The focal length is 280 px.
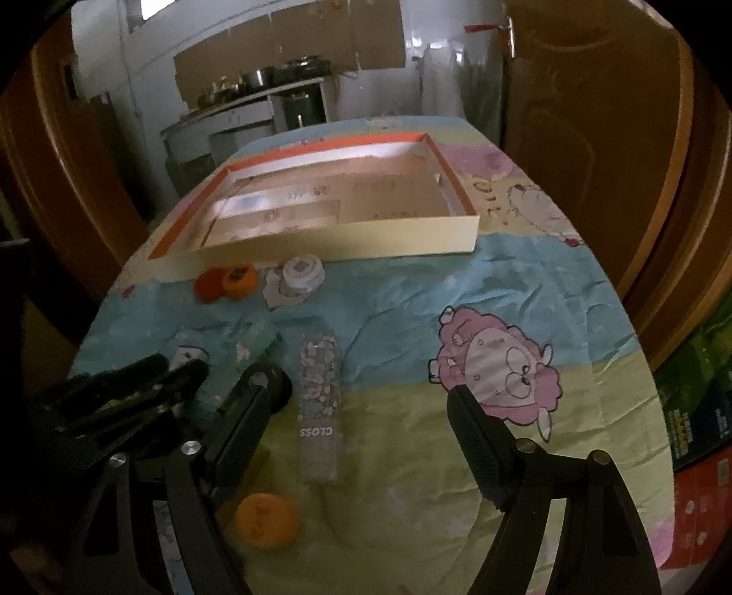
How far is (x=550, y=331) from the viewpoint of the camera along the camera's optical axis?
0.497 ft

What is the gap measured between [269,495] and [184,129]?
2130 millimetres

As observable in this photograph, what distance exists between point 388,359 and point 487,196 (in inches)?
8.47

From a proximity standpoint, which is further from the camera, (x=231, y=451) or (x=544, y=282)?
(x=544, y=282)

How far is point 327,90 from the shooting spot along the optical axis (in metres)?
1.297

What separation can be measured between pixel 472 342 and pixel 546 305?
67mm

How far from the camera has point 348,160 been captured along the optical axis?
34.5cm

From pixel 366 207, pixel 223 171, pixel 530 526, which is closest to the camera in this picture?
pixel 530 526

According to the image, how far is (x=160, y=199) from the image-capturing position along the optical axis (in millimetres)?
2178

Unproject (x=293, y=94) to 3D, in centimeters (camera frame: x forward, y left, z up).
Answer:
(130.9, 41.5, 133.7)

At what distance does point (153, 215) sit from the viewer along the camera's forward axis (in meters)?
2.133

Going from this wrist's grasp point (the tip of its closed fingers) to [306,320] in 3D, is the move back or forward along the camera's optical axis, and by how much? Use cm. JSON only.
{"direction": "forward", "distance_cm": 5.3}

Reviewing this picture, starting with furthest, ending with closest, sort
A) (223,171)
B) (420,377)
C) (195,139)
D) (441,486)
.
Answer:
(195,139) > (223,171) > (420,377) > (441,486)

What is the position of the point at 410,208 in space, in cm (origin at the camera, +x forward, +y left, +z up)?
(24.9, -4.6, 9.8)

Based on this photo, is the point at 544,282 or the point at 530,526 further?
the point at 544,282

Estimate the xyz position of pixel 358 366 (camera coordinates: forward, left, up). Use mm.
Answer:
(157, 1, -30)

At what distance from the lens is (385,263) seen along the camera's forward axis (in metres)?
0.206

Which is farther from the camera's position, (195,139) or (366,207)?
(195,139)

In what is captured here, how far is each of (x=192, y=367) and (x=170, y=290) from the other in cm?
12.9

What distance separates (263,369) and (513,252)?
0.201 meters

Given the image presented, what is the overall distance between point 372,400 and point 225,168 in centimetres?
39.7

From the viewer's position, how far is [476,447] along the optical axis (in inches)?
3.21

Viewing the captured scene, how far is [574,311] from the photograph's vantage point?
0.519ft

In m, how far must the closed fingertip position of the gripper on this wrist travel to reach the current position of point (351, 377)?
0.024

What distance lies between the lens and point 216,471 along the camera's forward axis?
6.5cm

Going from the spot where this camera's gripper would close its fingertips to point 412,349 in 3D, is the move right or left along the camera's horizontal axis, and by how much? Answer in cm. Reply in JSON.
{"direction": "right", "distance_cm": 2.8}

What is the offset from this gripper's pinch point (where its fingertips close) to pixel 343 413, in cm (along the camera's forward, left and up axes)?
(1.1, 1.0, -1.5)
